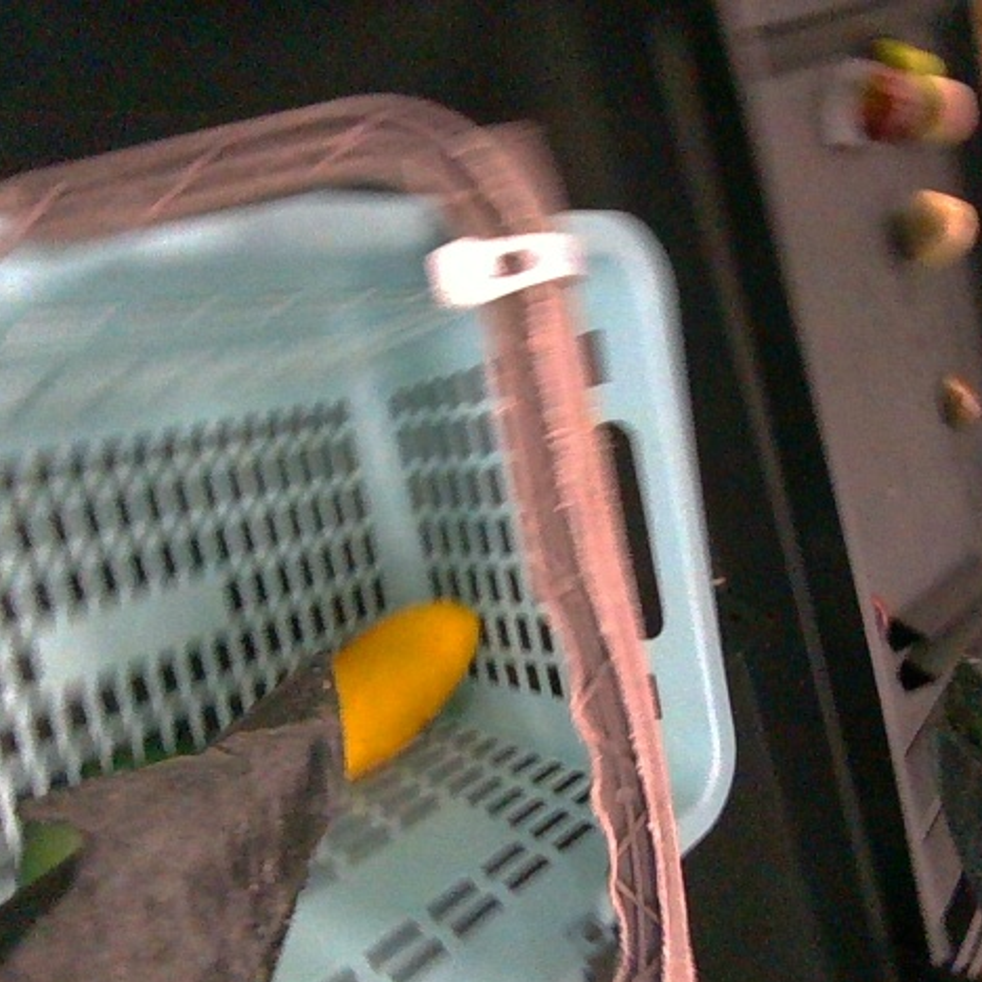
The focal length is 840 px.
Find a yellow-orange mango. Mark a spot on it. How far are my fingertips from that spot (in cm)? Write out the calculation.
Where the fingertips would meet: at (641, 691), depth ≈ 10.2 cm
Yellow-orange mango: at (401, 676), depth ≈ 41.7 cm
Ahead = object depth - fingertip depth = 41.7 - 10.2 = 31.5 cm
Right of the fingertips ≈ -9.1 cm
Down from the fingertips ≈ 5.9 cm
Total distance = sqrt(ahead^2 + right^2 + down^2) = sqrt(31.5^2 + (-9.1)^2 + 5.9^2) = 33.3 cm
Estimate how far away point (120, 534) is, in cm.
37.6
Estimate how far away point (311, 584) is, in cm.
43.4
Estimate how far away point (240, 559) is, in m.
0.411
